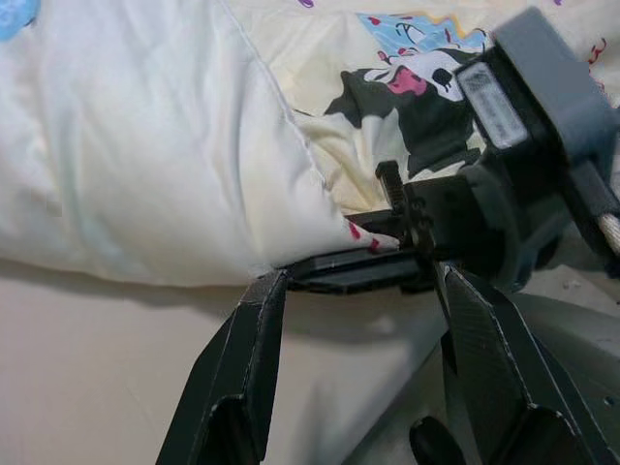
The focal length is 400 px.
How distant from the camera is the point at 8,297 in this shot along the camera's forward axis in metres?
0.226

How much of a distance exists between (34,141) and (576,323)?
391mm

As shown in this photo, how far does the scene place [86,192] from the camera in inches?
7.23

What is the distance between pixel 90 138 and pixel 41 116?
0.027 meters

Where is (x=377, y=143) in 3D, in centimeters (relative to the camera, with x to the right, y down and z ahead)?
(4.2, -5.9, 26.9)

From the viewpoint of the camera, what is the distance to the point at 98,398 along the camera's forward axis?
210mm

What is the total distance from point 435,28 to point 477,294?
1.279ft

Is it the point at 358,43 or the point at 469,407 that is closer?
the point at 469,407

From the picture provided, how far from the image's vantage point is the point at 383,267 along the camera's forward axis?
185mm

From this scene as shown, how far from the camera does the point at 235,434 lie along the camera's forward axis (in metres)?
0.071

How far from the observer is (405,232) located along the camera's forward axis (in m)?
0.195

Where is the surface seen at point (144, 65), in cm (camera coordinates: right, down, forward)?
(-8.0, -7.8, 18.3)

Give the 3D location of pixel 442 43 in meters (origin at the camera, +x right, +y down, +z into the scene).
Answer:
(0.124, -0.184, 0.384)

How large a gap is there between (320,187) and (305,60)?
0.199m

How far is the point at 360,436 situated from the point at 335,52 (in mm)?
300

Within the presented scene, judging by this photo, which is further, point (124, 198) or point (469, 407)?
point (124, 198)

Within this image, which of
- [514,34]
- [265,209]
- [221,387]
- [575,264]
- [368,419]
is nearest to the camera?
[221,387]

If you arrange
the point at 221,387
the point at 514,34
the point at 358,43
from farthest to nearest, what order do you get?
the point at 358,43
the point at 514,34
the point at 221,387

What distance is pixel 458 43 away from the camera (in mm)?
385

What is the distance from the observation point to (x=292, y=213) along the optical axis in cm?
17.0

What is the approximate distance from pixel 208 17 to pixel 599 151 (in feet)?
0.610

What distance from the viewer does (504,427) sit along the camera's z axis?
7.1 cm

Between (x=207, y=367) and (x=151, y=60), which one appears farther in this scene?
(x=151, y=60)
